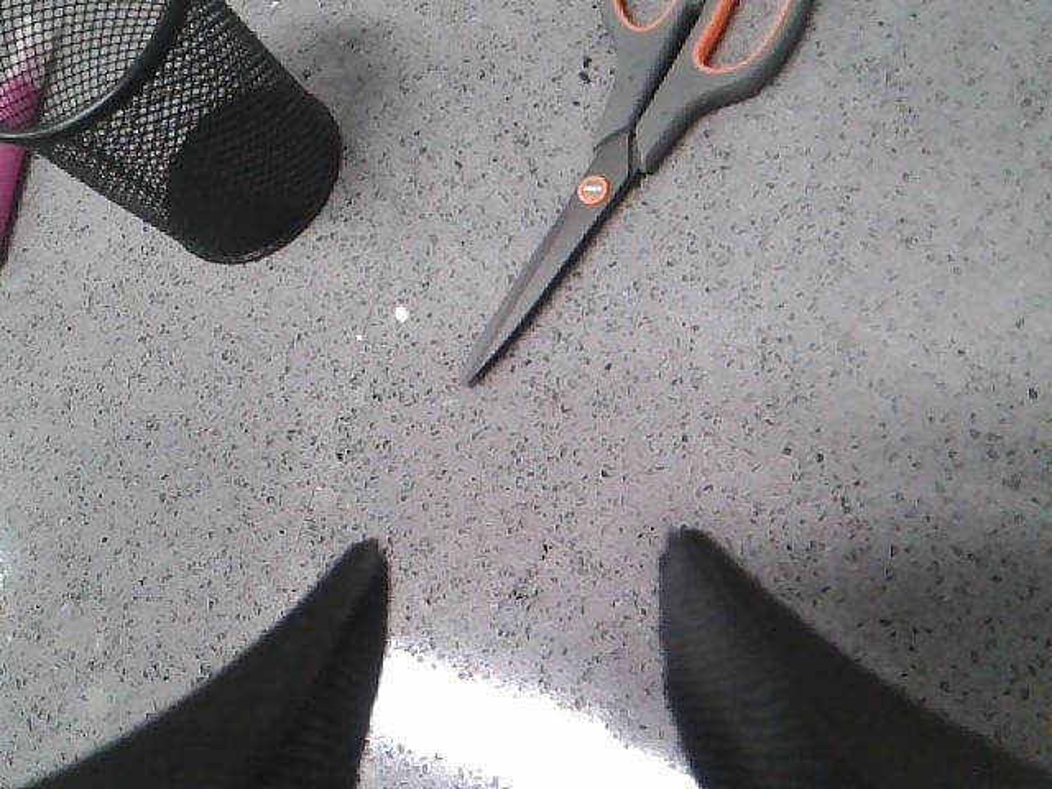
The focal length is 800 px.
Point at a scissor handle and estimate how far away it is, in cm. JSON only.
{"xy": [696, 89], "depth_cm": 27.3}
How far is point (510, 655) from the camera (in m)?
0.25
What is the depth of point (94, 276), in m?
0.35
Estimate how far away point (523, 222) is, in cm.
29.1
